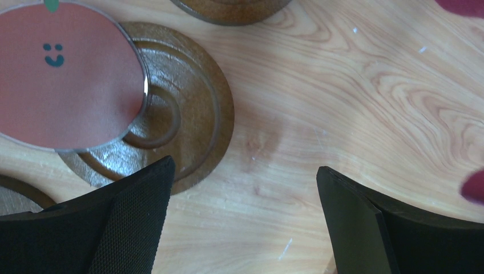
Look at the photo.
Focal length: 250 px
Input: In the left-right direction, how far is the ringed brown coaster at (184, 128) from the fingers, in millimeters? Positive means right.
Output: -40
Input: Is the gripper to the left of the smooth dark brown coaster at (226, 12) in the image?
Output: no
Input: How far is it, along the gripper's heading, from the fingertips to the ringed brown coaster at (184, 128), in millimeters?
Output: 27
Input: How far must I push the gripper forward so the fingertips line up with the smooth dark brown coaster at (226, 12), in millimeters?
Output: 70
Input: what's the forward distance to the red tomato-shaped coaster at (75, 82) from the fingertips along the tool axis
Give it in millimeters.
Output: 31
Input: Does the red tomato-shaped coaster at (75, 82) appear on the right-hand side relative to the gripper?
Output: no
